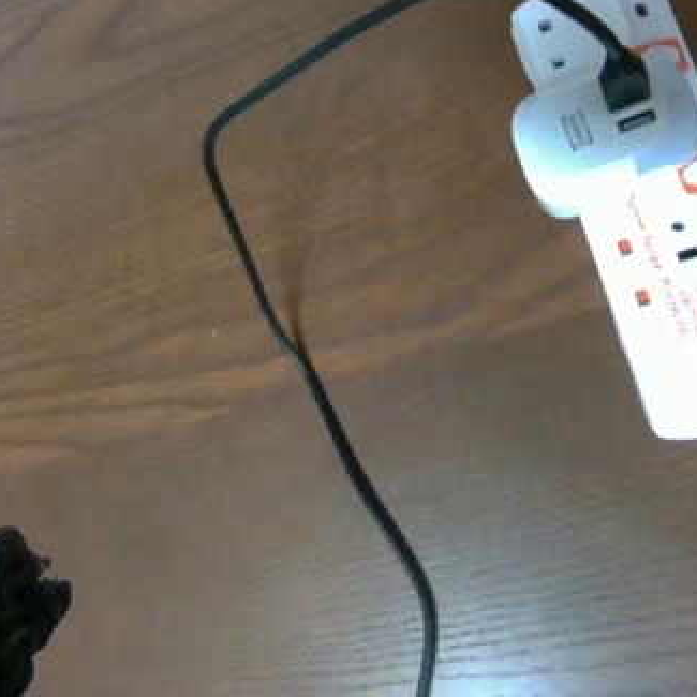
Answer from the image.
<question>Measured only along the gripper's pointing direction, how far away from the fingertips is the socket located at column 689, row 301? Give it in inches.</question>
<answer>I'd say 7.2 inches.</answer>
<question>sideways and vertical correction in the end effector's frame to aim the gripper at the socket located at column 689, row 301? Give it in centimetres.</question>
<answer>Shift 13.1 centimetres to the right and 4.2 centimetres down.</answer>
